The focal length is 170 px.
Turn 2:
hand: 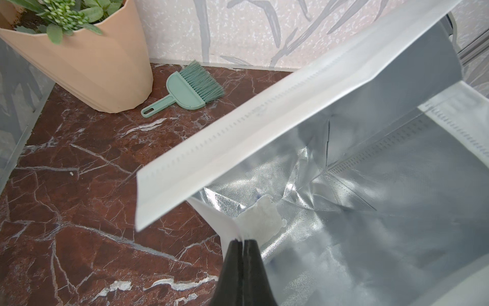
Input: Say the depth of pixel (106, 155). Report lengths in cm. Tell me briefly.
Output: Approximately 34.8 cm.
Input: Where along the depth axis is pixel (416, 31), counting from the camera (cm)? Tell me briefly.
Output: Roughly 9.2 cm from the viewpoint.
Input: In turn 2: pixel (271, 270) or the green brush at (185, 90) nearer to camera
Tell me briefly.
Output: The nearer one is pixel (271, 270).
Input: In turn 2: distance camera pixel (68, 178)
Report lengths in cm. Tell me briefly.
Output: About 32.2 cm from the camera.
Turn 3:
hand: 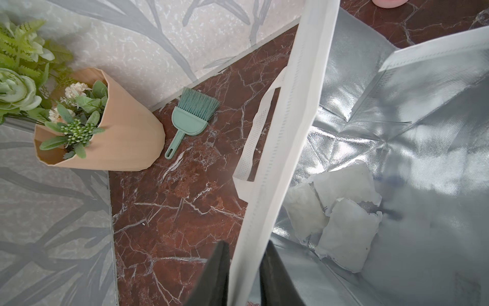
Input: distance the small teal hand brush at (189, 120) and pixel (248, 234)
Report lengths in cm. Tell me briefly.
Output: I get 43.3 cm.
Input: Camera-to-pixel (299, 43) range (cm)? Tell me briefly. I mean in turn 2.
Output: Roughly 49.0 cm.
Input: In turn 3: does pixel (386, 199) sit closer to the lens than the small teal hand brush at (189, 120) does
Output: yes
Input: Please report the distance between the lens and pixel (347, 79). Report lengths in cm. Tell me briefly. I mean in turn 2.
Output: About 9.1 cm.
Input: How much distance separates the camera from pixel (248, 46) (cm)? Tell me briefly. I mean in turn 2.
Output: The camera is 48.6 cm from pixel (248, 46).
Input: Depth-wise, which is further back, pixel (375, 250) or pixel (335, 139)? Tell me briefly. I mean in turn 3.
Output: That's pixel (335, 139).
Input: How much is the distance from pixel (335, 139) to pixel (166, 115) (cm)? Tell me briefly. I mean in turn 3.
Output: About 45.4 cm, straight-line.
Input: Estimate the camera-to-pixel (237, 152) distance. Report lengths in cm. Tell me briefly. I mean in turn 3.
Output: I'd estimate 41.5 cm.
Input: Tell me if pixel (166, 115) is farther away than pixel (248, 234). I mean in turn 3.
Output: yes
